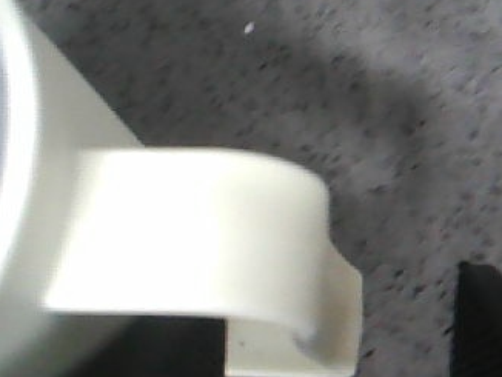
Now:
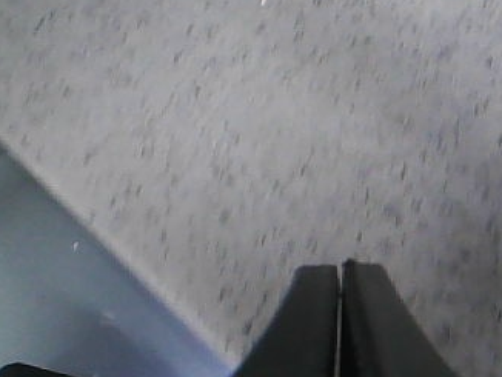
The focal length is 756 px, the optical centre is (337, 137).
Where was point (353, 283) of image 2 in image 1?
on the gripper
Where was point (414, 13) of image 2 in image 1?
out of view
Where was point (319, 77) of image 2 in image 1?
out of view
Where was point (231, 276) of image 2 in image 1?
out of view
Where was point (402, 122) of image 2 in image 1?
out of view
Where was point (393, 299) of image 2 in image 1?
on the gripper
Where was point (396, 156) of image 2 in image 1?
out of view
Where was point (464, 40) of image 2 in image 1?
out of view
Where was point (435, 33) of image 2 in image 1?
out of view
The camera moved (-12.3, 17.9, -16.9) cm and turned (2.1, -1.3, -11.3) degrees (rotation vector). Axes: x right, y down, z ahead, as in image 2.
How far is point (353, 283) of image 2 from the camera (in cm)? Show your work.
Match in image 1: it moves with the camera, so can't triangulate
Depth ≈ 10.4 cm
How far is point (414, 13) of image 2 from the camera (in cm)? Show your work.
Match in image 1: out of view, so can't triangulate
Depth ≈ 29.2 cm
